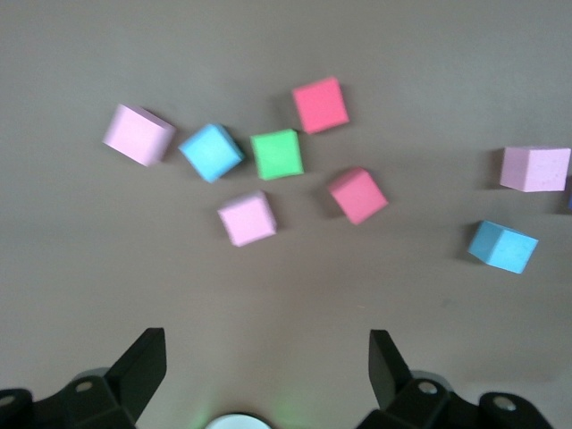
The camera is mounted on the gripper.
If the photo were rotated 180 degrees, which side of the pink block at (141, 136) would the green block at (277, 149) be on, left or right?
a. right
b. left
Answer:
b. left
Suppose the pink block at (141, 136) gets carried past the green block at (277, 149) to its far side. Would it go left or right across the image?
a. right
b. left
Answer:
a. right
